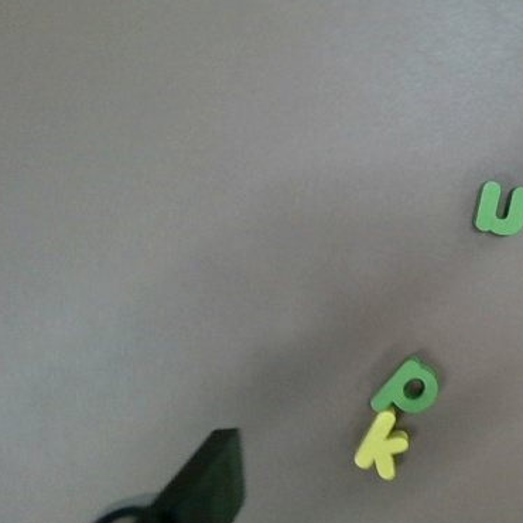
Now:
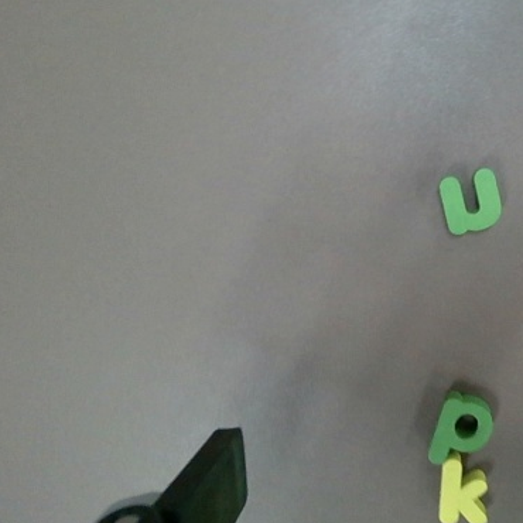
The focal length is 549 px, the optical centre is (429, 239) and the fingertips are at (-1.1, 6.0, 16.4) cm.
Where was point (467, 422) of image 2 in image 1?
[414, 386]
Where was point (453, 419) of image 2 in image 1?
[405, 378]
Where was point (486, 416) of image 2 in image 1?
[434, 387]
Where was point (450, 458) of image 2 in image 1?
[387, 410]
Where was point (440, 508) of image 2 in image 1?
[359, 450]
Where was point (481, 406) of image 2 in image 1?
[433, 377]
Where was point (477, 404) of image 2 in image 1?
[430, 374]
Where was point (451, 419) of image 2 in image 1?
[404, 377]
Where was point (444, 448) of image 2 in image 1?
[387, 400]
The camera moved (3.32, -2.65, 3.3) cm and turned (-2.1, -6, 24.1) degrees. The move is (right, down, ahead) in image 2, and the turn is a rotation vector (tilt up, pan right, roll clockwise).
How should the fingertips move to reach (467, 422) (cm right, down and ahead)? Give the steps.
In image 1: (414, 386)
Lens distortion: small
Corrected for the turn = (414, 386) rotated by (2.1, 6, -24.1) degrees = (527, 348)
Shift in y = 348 - 422 = -74 px
Pixels from centre = 348 - 239 = 109 px
Depth = (focal length · move down - pixels from centre · move ahead) / shift = (549 · (-2.65) - 109 · 3.3) / (-74) = (-1454.85 - 359.7) / (-74) = -1814.55 / (-74) = 24.5 cm
Right of the camera = (x - centre x) · depth / focal length = (467 - 429) · 24.5 / 549 = 1.7 cm
Down from the camera = (y - centre y) · depth / focal length = (422 - 239) · 24.5 / 549 = 8.2 cm
From the fingertips = (right, down, depth) - fingertips = (1.7, 8.2, 24.5) - (-1.1, 6.0, 16.4) = (2.8, 2.2, 8.1) cm
Between the fingers? no
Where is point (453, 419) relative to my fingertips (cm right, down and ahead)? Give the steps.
In image 1: (405, 378)
Lens distortion: small
Corrected for the turn = (405, 378) rotated by (2.1, 6, -24.1) degrees = (515, 344)
Shift in y = 344 - 419 = -75 px
Pixels from centre = 344 - 239 = 105 px
Depth = (focal length · move down - pixels from centre · move ahead) / shift = (549 · (-2.65) - 105 · 3.3) / (-75) = (-1454.85 - 346.5) / (-75) = -1801.35 / (-75) = 24.0 cm
Right of the camera = (x - centre x) · depth / focal length = (453 - 429) · 24.0 / 549 = 1.0 cm
Down from the camera = (y - centre y) · depth / focal length = (419 - 239) · 24.0 / 549 = 7.9 cm
From the fingertips = (right, down, depth) - fingertips = (1.0, 7.9, 24.0) - (-1.1, 6.0, 16.4) = (2.1, 1.9, 7.6) cm
Between the fingers? no
